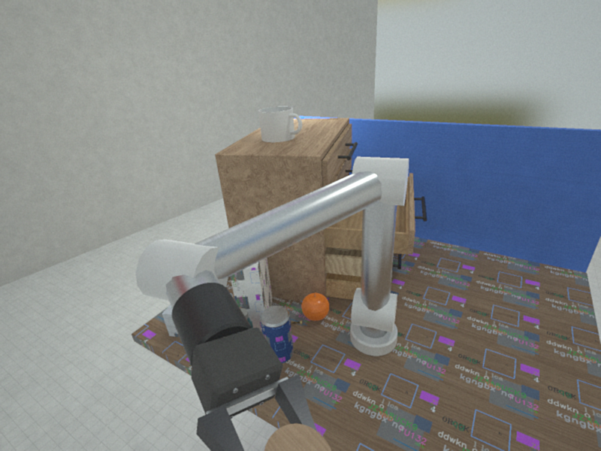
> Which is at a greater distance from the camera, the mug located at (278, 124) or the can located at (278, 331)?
the mug
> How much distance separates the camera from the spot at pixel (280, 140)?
The depth is 34.7 inches.
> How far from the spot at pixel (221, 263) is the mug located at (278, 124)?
Straight line: 20.1 inches.
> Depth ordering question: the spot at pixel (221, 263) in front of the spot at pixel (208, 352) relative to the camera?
No.
